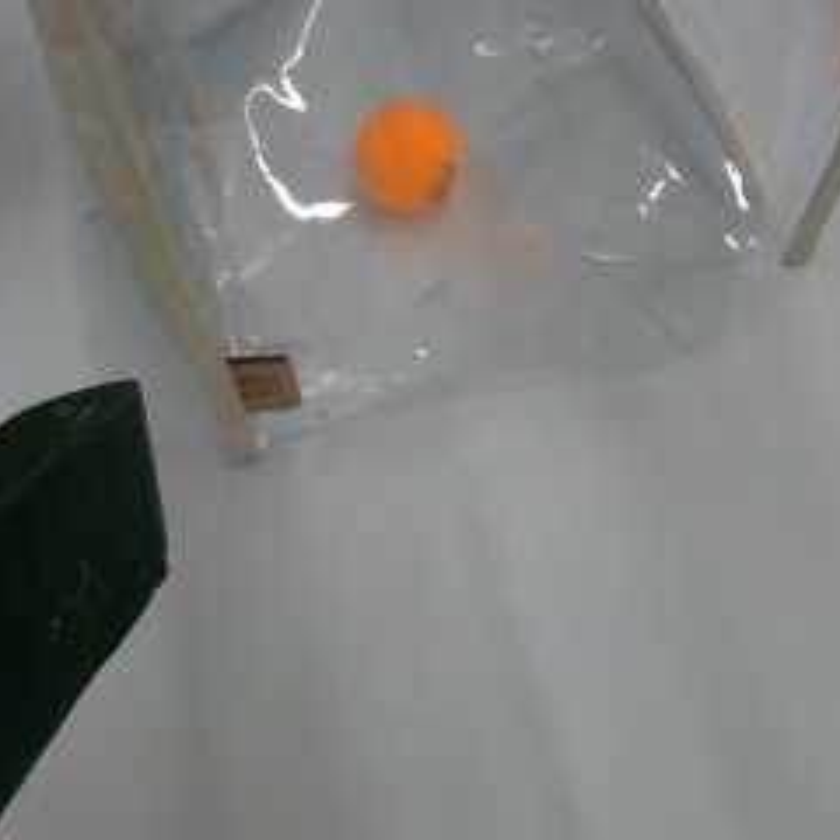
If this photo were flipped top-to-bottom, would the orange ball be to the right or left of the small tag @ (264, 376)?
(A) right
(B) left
(A)
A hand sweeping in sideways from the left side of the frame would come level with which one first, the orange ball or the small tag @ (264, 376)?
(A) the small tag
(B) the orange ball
(A)
